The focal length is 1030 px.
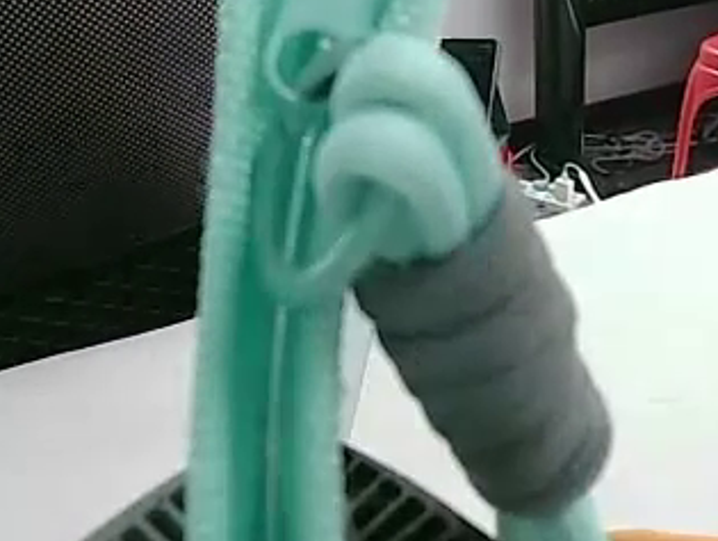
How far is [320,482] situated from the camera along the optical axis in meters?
0.093

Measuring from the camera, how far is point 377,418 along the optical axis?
16.52 inches

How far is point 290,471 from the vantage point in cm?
9.3

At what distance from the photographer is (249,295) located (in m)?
0.093

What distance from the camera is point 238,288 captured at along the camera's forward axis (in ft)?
0.304

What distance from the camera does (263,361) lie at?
0.307ft

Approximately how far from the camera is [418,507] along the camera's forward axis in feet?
0.368

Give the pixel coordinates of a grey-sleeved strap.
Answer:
(491, 350)
